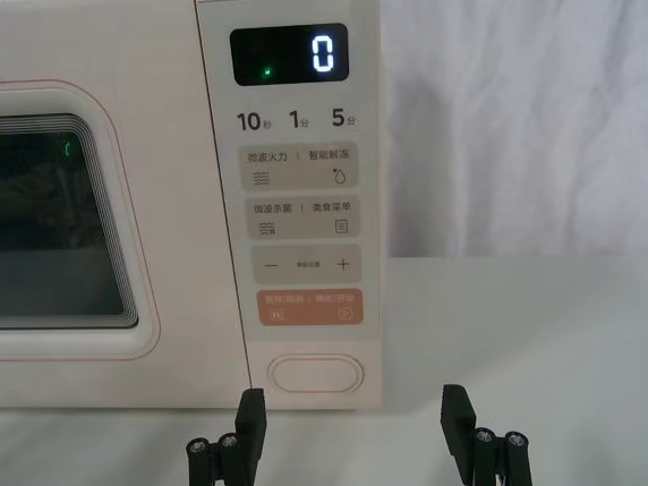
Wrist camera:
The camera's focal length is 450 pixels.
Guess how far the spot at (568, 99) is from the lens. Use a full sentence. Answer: The spot at (568, 99) has a depth from the camera of 52.0 cm.
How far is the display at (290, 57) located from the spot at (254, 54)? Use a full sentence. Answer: The distance of the display at (290, 57) from the spot at (254, 54) is about 1.6 cm.
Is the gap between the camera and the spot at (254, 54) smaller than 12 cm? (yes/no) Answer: no
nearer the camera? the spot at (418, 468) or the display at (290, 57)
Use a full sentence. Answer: Of the spot at (418, 468) and the display at (290, 57), the camera is closer to the display at (290, 57).
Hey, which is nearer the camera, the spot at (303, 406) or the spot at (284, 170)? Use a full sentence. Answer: The spot at (303, 406) and the spot at (284, 170) differ in depth, and the closer of them is the spot at (284, 170).
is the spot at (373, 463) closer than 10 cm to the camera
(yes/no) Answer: no
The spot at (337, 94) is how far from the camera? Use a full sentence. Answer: In camera coordinates, the spot at (337, 94) has a depth of 20.7 cm.
